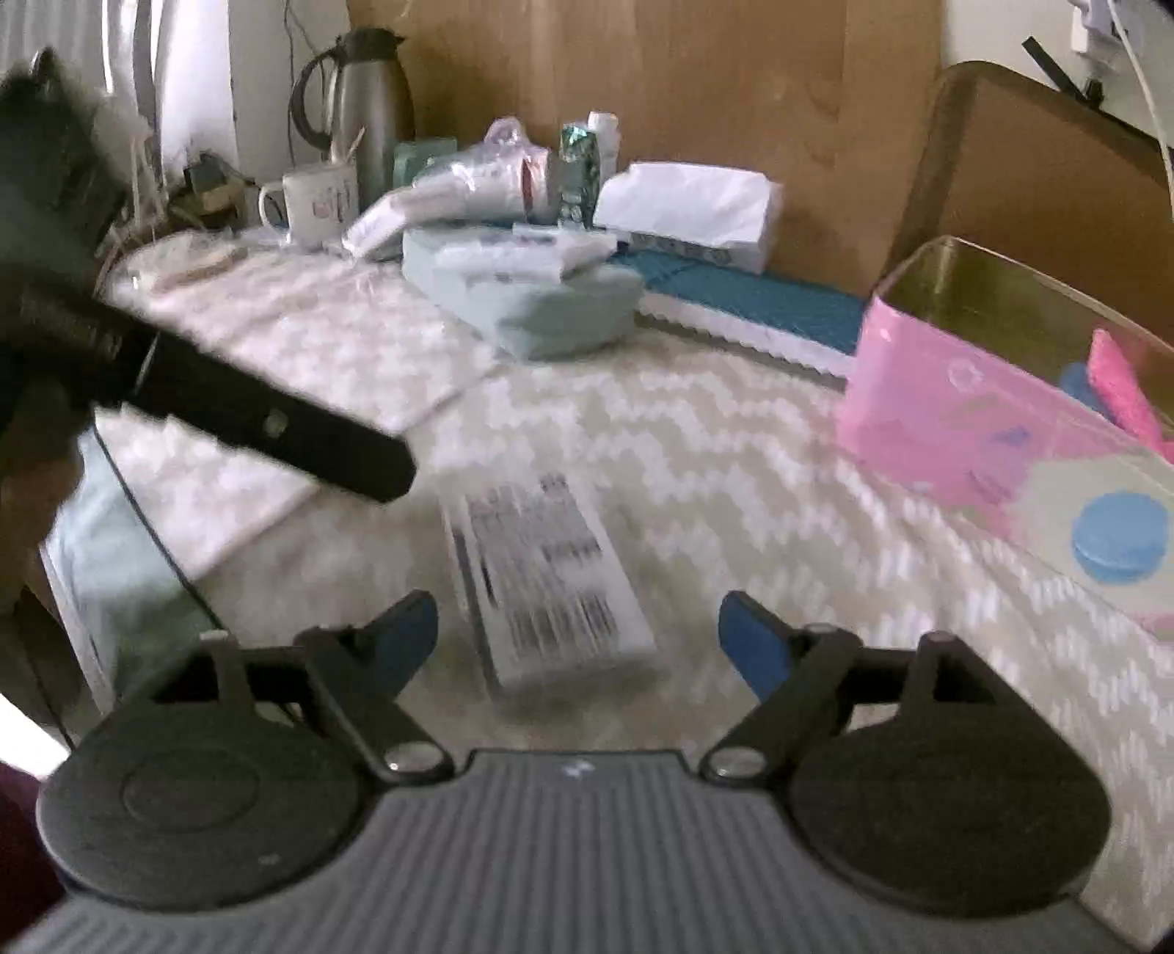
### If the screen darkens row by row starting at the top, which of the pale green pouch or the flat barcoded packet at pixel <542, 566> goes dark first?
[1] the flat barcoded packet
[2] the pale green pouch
[2]

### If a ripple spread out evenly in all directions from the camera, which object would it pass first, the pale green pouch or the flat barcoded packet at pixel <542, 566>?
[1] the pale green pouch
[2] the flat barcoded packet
[2]

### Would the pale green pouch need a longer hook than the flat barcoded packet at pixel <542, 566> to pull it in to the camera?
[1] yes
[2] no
[1]

